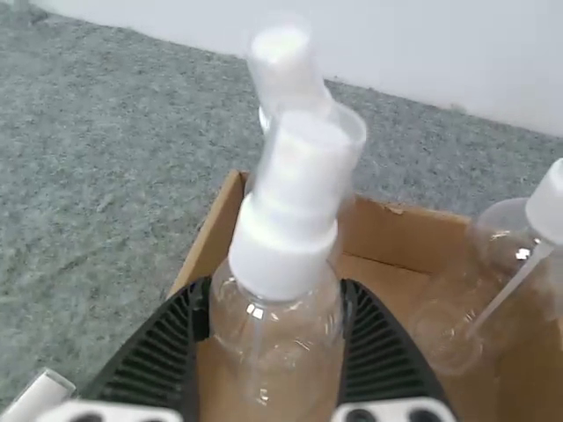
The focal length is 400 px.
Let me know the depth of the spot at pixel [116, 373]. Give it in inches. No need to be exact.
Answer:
Approx. 3 inches
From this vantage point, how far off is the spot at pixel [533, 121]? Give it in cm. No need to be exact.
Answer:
Approx. 30 centimeters
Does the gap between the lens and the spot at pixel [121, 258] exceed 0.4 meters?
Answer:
No
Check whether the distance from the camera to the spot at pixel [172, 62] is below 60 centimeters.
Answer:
Yes
